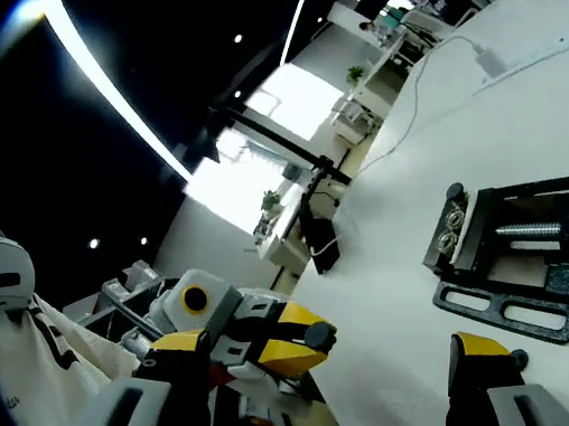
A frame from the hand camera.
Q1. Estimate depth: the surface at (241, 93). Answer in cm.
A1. 424.4 centimeters

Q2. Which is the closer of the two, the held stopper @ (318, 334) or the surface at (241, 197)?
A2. the held stopper @ (318, 334)

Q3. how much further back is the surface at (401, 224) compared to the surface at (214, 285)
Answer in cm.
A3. 11.9 centimeters

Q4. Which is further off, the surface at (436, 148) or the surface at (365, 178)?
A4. the surface at (365, 178)

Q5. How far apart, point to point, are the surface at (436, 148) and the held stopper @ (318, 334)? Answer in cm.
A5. 38.5 centimeters

